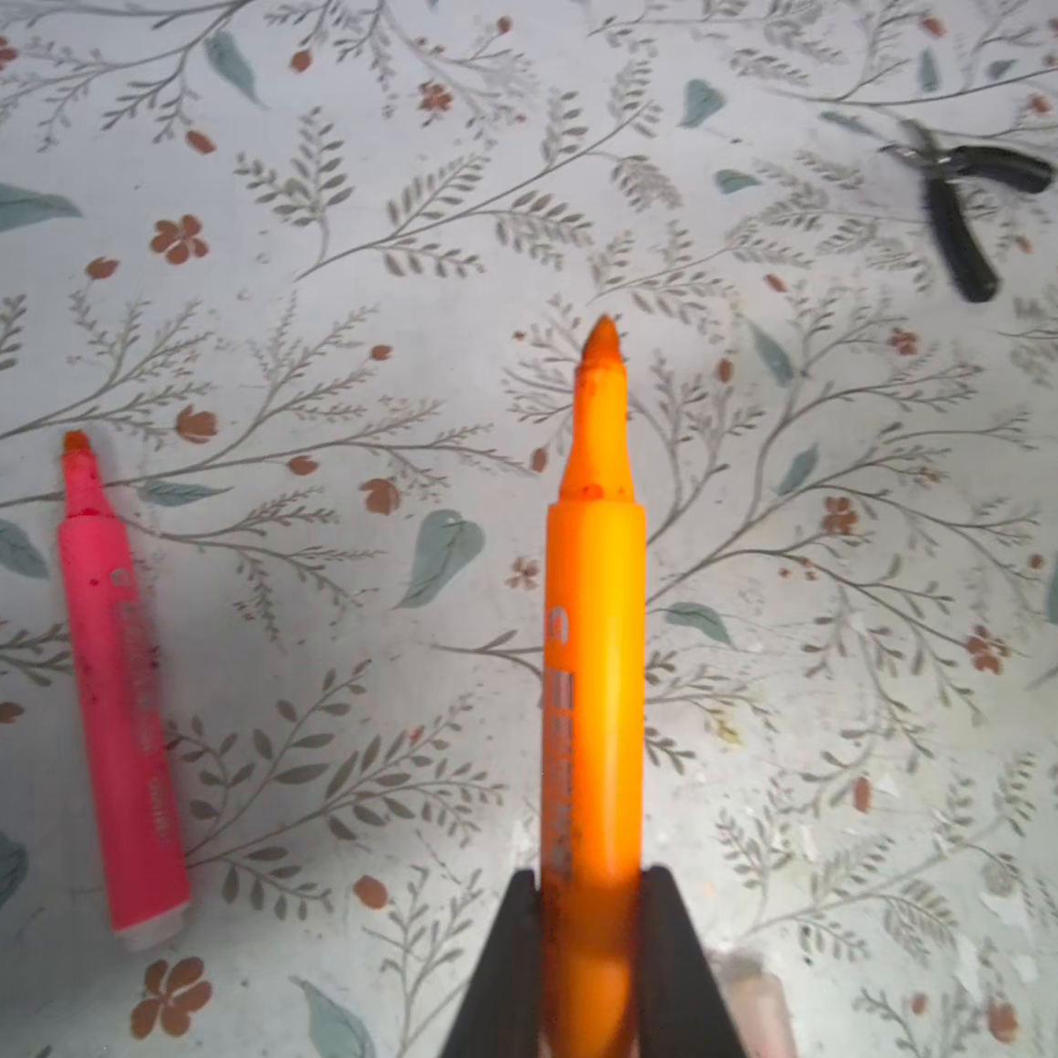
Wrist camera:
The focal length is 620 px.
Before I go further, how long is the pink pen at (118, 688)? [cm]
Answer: close to 12.3cm
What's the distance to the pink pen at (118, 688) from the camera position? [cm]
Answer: The camera is 15.1cm from the pink pen at (118, 688).
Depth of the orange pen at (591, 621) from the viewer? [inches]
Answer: 3.4in or so.
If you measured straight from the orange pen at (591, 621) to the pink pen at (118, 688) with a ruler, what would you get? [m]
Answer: Roughly 0.134m in a straight line.
